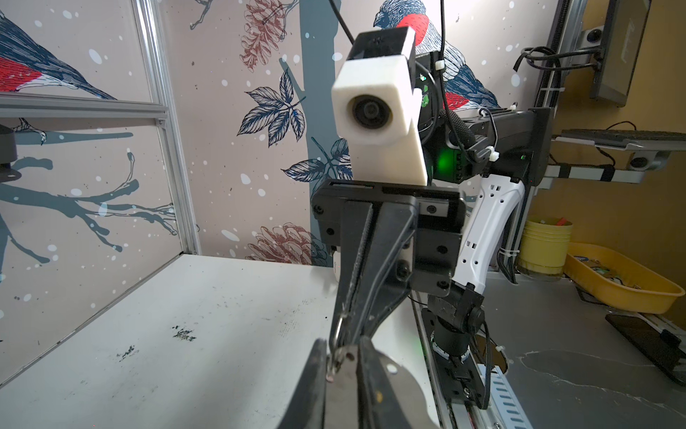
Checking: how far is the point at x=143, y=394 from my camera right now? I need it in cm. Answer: About 40 centimetres from the camera.
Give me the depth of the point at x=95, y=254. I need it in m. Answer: Around 0.56 metres.
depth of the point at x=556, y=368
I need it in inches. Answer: Roughly 18 inches.
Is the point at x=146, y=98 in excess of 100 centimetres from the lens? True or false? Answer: false
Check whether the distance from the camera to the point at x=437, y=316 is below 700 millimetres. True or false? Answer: true
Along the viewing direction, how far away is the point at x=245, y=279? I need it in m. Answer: The camera is 0.68 metres from the point at x=245, y=279.
